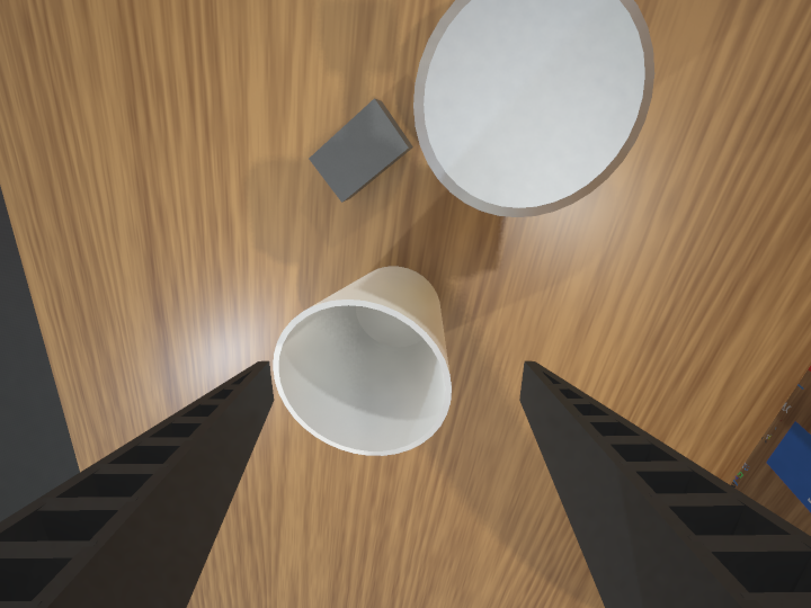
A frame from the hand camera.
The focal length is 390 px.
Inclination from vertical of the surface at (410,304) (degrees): 8
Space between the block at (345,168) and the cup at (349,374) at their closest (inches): 2
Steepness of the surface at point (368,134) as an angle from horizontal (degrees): 0
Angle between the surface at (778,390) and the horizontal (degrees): 0
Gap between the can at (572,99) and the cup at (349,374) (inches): 2
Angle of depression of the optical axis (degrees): 65
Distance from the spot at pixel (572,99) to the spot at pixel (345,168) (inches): 6
